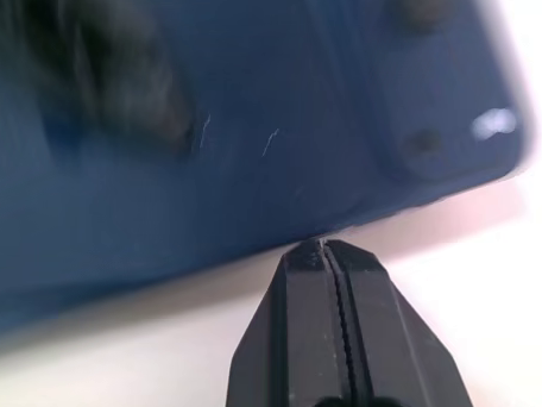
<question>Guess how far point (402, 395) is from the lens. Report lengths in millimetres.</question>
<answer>56 millimetres</answer>
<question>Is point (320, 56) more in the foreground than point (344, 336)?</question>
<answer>No</answer>
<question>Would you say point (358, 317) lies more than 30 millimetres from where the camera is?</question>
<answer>Yes</answer>
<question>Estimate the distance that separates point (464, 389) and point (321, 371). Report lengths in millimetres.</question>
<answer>20 millimetres</answer>
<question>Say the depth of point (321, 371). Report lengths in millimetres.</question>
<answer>59 millimetres</answer>
